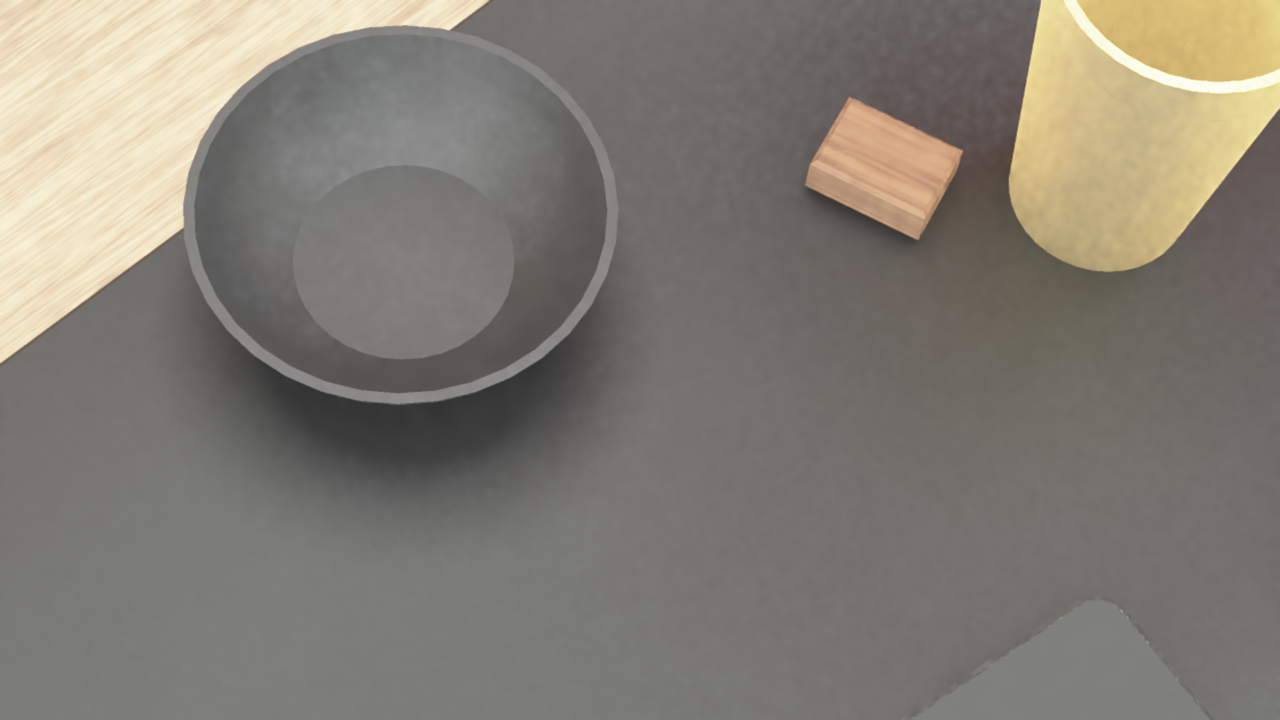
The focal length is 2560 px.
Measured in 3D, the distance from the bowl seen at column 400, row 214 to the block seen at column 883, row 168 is 13.8 cm.
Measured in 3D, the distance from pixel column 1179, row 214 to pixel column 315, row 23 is 53.4 cm.
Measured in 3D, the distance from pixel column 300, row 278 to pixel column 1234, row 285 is 26.6 cm.
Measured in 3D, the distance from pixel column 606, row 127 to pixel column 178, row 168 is 44.0 cm.
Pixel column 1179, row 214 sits 70.2 cm from the camera.
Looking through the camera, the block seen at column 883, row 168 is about 72.7 cm away.
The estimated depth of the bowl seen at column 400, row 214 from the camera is 72.3 cm.
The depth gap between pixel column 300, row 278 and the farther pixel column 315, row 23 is 42.4 cm.
